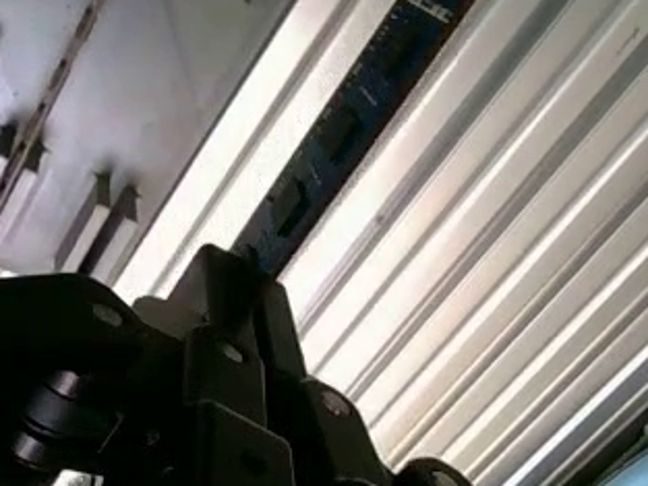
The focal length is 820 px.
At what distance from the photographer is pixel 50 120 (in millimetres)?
265

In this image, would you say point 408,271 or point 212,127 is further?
point 408,271

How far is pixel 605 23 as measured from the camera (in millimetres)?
303

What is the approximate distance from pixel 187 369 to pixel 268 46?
0.621 ft

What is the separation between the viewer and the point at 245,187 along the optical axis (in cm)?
29.8

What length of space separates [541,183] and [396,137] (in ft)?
0.199

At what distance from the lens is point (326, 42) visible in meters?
0.283

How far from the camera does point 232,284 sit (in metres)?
0.143

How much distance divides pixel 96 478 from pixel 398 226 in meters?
0.227

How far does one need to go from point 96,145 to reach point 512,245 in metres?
0.164

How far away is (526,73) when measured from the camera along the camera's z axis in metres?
0.305

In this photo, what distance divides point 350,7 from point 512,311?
0.467 feet

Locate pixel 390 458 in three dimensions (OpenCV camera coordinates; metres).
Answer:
(0.030, 0.098, 0.372)

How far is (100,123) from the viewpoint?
26.9 centimetres

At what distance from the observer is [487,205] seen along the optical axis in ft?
1.063

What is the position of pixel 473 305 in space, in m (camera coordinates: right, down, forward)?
(0.059, 0.026, 0.344)

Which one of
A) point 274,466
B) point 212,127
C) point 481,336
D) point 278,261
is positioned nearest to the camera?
point 274,466

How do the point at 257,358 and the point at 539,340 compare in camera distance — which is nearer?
the point at 257,358

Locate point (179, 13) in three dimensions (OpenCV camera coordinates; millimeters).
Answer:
(-46, -71, 261)

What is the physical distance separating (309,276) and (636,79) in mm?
133

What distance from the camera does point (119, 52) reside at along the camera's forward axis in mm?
261

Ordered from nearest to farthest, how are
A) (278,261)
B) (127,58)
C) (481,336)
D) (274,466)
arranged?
(274,466)
(278,261)
(127,58)
(481,336)

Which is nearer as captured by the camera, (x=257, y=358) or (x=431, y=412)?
(x=257, y=358)
